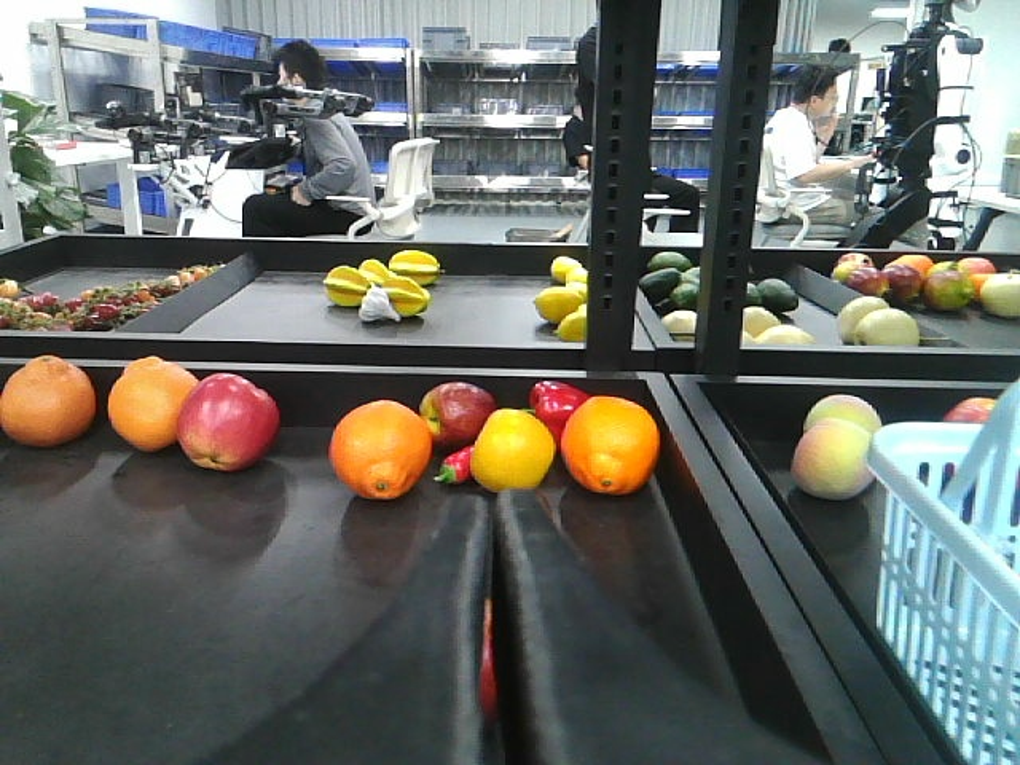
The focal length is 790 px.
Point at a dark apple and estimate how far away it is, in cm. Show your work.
Location: (228, 421)
Opposite edges: (186, 401), (269, 449)
Span in the image = sqrt((269 - 186)^2 + (449 - 401)^2) = 96 px
True span ≈ 9.0 cm
Depth = focal length * true span / span in the image = 790 * 9.0 / 96 = 74.1 cm
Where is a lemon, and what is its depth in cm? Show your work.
Location: (515, 447)
Opposite edges: (475, 439), (551, 464)
Span in the image = sqrt((551 - 475)^2 + (464 - 439)^2) = 80 px
True span ≈ 7.3 cm
Depth = focal length * true span / span in the image = 790 * 7.3 / 80 = 72.1 cm
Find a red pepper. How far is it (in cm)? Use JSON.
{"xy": [553, 399], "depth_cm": 82.2}
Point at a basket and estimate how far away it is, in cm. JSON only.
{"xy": [976, 510], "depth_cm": 40.7}
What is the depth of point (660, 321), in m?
1.075
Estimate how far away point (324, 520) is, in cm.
69.4
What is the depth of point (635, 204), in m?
0.856
